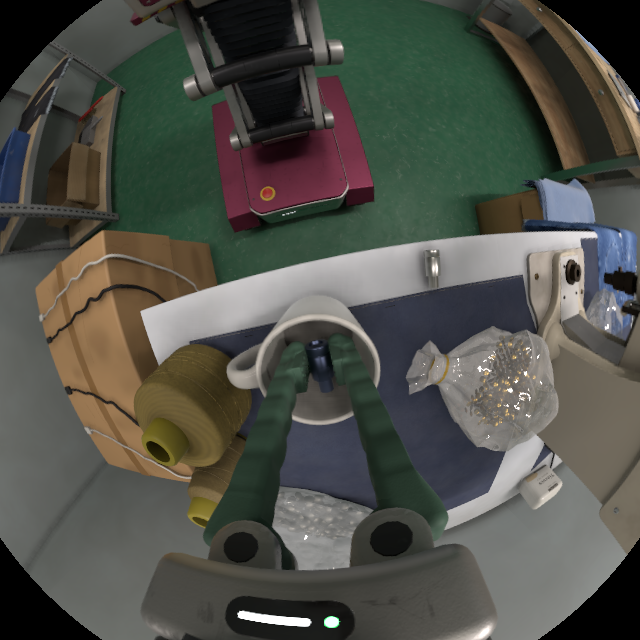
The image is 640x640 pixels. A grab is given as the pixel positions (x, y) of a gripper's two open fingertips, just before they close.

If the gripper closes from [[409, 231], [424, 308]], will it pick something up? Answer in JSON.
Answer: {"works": false, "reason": "slips"}

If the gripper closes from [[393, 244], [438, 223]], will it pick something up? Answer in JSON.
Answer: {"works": false, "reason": "misses"}

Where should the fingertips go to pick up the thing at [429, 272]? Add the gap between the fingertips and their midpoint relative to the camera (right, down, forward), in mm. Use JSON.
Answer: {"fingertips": [[413, 270], [444, 266]], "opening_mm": 37, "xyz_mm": [112, -53, 216]}

